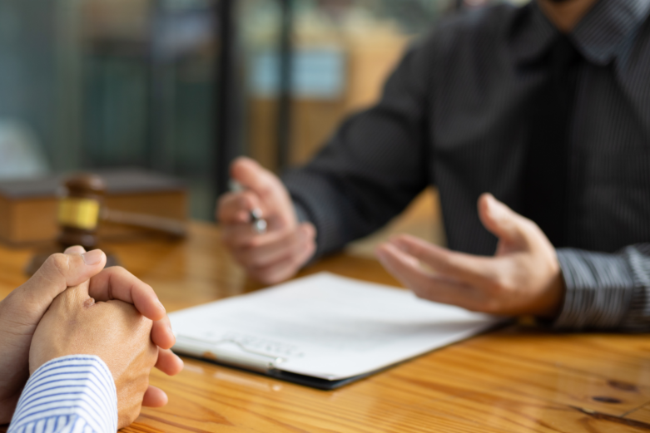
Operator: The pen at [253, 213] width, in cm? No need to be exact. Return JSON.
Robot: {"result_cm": 1}
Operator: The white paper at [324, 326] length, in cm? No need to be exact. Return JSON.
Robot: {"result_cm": 27}
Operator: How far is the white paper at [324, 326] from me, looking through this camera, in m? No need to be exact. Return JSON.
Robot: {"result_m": 1.04}
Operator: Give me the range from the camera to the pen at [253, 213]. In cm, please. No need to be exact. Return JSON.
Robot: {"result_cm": 121}
